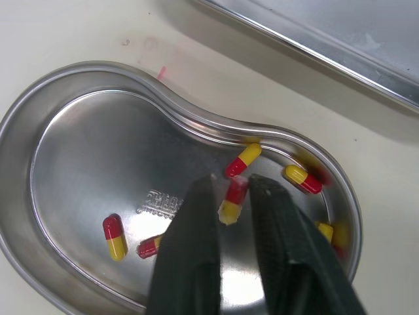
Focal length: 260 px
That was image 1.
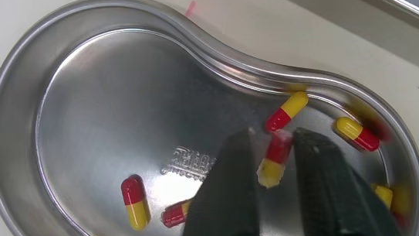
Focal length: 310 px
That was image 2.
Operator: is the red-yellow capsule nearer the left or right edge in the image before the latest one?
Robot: left
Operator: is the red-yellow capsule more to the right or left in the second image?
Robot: left
